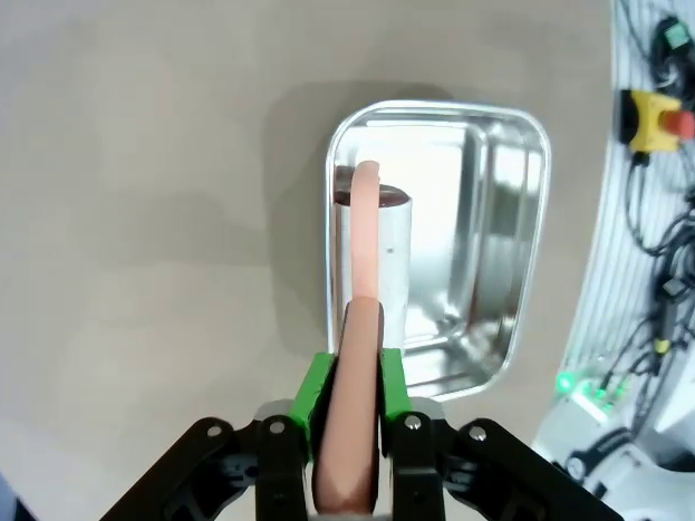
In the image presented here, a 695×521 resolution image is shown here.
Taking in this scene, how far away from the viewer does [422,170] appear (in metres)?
0.251

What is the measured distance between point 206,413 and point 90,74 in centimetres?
25.1

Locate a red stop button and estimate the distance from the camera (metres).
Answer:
(674, 121), 0.364 metres

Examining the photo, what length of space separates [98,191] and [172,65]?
8.6 cm

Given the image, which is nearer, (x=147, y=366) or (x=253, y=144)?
(x=253, y=144)

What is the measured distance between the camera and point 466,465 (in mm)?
95

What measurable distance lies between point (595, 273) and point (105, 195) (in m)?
0.612

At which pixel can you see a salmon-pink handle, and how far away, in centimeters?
[362,271], 17.3 centimeters

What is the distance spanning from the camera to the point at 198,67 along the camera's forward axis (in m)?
0.198

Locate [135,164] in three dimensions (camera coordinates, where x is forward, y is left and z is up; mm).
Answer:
(210, 123, 56)

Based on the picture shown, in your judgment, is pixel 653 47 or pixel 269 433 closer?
pixel 269 433

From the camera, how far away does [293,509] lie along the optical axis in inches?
2.99

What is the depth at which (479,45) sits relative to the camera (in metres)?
0.228

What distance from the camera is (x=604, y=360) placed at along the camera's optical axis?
1.990 feet

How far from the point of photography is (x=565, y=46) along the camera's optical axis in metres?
0.240

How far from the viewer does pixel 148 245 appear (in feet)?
0.753

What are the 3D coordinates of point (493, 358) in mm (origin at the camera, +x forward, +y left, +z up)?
(267, -103, -69)

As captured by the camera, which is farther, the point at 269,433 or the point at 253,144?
the point at 253,144

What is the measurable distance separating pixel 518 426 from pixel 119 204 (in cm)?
41.8
